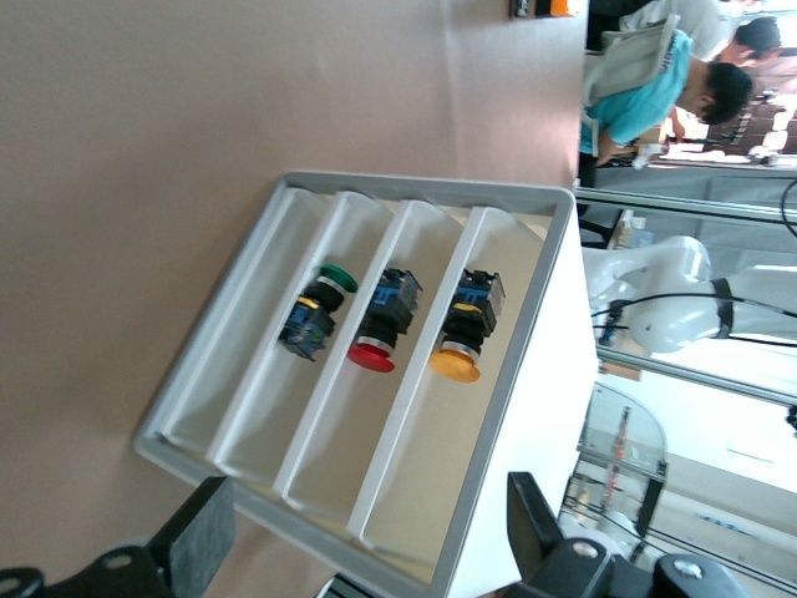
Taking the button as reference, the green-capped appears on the left side in the photo.
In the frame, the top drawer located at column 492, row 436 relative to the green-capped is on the right.
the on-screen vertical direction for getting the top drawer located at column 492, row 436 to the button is up
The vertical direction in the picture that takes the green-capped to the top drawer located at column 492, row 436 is down.
